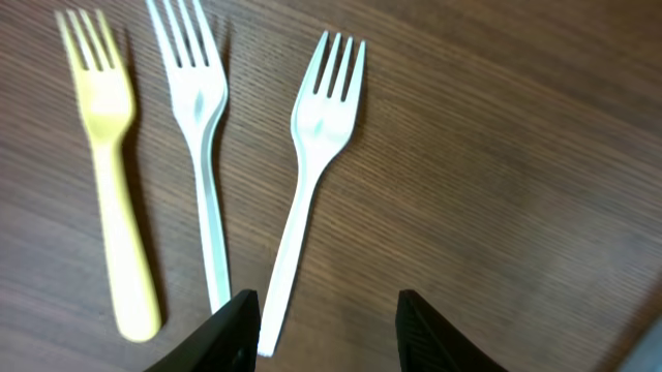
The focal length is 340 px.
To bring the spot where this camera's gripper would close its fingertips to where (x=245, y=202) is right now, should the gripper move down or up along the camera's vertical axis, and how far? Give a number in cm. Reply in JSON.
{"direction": "up", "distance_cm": 2.6}

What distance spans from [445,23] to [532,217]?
0.106m

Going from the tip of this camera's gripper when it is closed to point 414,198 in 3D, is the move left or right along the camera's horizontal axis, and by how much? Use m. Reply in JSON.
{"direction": "right", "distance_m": 0.043}

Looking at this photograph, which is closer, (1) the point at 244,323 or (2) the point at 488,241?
(1) the point at 244,323

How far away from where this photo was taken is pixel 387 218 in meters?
0.171

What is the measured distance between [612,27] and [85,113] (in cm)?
25.0

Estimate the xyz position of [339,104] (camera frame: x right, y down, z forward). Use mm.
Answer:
(4, -36, 146)

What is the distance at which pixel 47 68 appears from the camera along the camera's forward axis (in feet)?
0.524

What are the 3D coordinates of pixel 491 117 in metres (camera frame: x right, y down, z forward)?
(0.078, -0.034, 0.163)

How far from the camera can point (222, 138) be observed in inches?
6.49

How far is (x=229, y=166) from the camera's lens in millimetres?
167

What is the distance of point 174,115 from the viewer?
6.40 inches

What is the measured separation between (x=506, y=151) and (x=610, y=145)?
0.172ft

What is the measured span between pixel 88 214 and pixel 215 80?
97mm

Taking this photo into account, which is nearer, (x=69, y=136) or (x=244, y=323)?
(x=244, y=323)

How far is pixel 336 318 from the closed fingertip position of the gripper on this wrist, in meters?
0.093

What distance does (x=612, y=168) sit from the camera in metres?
0.167

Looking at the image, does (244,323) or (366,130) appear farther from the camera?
(366,130)

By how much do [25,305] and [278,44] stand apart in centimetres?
19.3

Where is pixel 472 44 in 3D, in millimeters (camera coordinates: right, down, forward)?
(66, -67, 157)

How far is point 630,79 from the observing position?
0.160m

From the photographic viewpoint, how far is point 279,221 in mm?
172

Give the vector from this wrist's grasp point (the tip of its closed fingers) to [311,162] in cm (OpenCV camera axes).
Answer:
(-0.8, -4.5, 6.1)

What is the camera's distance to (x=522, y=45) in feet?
0.516

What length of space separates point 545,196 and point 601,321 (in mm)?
79
